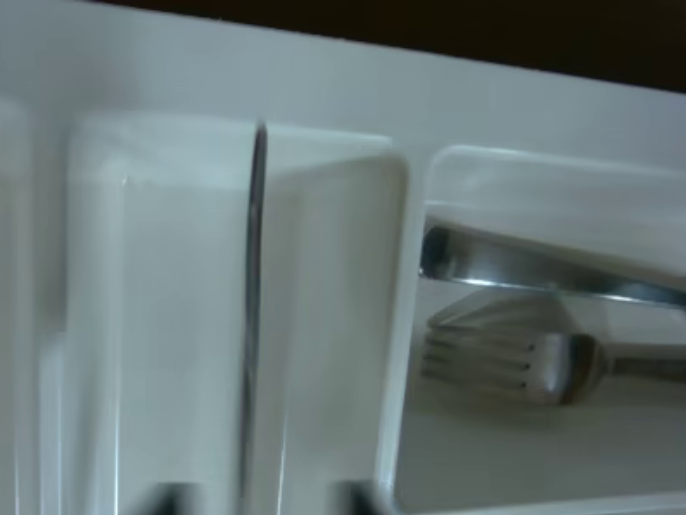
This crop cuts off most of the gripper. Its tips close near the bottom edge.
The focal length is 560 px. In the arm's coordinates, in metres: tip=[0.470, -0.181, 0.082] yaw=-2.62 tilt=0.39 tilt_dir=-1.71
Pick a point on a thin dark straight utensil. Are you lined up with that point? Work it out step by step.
Thin dark straight utensil: pixel (254, 311)
Going straight down, the gripper lands at: (199, 375)
Error right in the image ≈ 0.017 m
Error up in the image ≈ 0.020 m
Image right, in the arm's axes = (cos(yaw), sin(yaw)) = (cos(-2.62), sin(-2.62)) = (-0.867, -0.498)
Image up, in the arm's axes = (-sin(yaw), cos(yaw)) = (0.498, -0.867)
Move = error right × image right + error up × image up = 0.017 × (-0.867, -0.498) + 0.020 × (0.498, -0.867) = (-0.005, -0.026) m
Target = tip + move = (0.470, -0.181) + (-0.005, -0.026) = (0.465, -0.207) m
Length of the move = √((-0.005)² + (-0.026)²) = 0.026 m
Lined up (within 0.02 m)? 0.026 ≥ 0.02, so no
